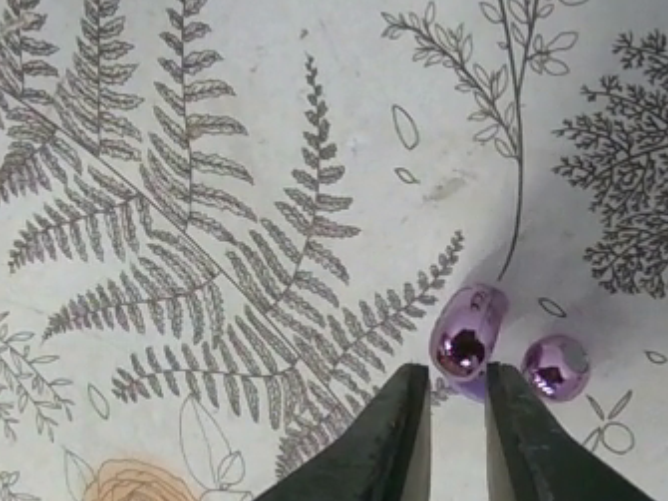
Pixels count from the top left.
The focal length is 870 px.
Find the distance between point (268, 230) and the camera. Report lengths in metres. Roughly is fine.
From the viewpoint of this photo, point (268, 230) is 0.18 m away.

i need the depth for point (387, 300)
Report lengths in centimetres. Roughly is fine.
The range from the camera to point (387, 300) is 18 cm.

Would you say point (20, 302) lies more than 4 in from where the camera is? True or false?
true

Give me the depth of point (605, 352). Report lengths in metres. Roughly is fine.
The depth of point (605, 352) is 0.16 m.

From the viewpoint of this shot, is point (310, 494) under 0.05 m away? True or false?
false

